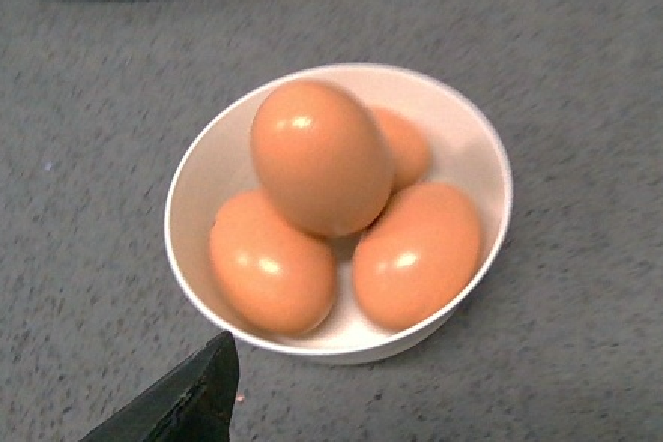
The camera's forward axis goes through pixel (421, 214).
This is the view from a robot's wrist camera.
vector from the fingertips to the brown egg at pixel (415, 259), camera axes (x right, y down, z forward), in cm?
-1.0, -0.8, 9.1
